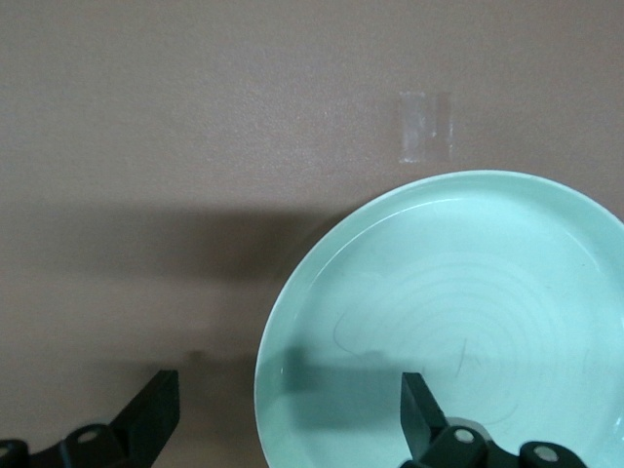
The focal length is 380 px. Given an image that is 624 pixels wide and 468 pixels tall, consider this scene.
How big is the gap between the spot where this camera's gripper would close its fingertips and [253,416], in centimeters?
2.7

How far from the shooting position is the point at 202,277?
0.161 m

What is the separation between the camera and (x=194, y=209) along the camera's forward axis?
157mm

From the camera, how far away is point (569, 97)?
0.536 feet

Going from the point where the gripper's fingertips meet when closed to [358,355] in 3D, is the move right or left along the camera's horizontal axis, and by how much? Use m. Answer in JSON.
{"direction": "right", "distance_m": 0.030}

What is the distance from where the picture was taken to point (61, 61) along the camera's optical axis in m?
0.146

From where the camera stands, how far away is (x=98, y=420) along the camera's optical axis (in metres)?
0.165

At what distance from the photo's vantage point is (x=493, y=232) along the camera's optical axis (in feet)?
0.544

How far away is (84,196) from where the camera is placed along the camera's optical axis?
0.153 metres

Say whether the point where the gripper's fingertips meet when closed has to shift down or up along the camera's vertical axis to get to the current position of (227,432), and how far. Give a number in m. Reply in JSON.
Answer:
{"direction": "down", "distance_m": 0.026}

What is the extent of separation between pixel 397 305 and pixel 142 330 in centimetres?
11.1

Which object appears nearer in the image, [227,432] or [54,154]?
[54,154]

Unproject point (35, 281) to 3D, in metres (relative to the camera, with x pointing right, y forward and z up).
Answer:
(-0.116, 0.156, -0.018)

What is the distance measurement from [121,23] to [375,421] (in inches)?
7.87

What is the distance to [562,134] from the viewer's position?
0.543ft

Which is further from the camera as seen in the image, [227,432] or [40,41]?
[227,432]

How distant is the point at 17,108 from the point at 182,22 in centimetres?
7.3

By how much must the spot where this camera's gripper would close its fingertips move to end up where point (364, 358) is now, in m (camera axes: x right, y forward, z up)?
(0.032, 0.005, 0.008)

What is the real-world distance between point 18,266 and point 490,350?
8.22 inches

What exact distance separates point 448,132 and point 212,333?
0.135 meters

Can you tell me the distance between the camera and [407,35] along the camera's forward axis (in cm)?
15.5

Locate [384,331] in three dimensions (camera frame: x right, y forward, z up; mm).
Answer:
(31, 168, -41)

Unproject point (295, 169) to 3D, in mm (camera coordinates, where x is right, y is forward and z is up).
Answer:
(-8, 159, 29)

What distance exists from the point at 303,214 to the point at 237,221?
1.11 inches
